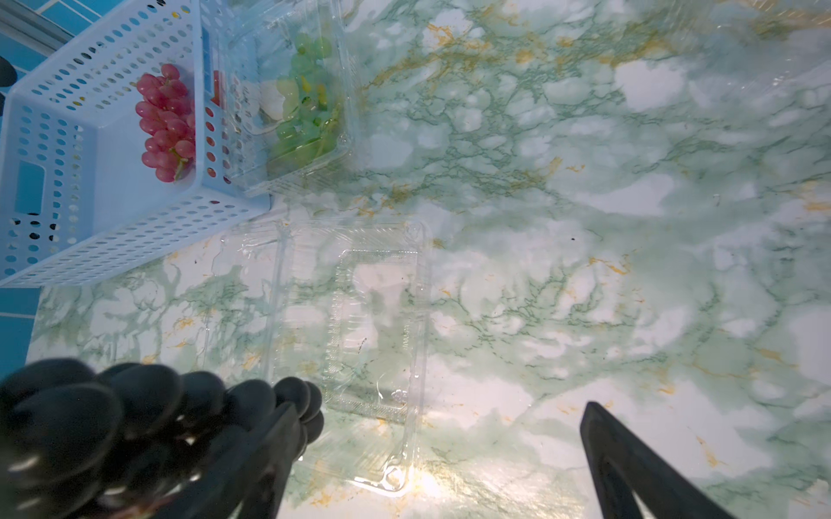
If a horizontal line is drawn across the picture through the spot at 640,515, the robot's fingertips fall above it.
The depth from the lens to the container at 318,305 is 28.1 cm.
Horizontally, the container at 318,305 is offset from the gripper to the left.
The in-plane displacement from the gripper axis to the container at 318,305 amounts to 11.1 cm to the left and 7.9 cm down.
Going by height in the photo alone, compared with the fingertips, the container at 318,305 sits higher.
